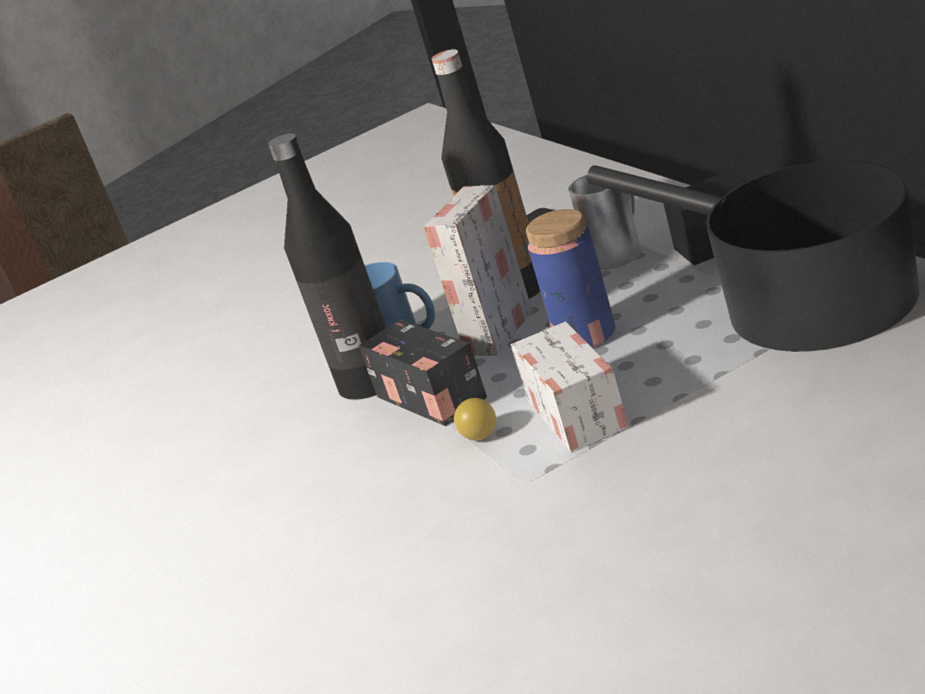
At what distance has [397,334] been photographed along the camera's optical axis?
157.4 centimetres

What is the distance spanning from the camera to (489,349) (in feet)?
5.305

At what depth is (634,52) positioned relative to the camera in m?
2.214

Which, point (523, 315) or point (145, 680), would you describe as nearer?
point (145, 680)

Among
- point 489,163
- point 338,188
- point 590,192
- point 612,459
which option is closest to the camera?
point 612,459

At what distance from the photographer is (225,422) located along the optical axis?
166.4 cm

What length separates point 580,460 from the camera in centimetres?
139.1

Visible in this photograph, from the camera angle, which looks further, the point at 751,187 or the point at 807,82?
the point at 807,82

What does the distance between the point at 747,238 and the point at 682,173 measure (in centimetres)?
70.8

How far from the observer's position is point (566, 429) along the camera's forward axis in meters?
1.394

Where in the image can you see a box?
(479, 269)

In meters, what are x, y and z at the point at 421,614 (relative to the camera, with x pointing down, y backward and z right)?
(0.231, -1.254, -0.035)

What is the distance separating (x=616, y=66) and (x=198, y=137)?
3.487 meters

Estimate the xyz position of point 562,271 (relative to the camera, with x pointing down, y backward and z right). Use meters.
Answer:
(-0.079, -1.522, 0.104)

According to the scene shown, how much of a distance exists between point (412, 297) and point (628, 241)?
28.3cm

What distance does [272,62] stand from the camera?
230.16 inches

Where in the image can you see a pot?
[810, 280]

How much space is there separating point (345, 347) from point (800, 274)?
49.6 cm

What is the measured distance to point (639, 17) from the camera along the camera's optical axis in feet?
7.083
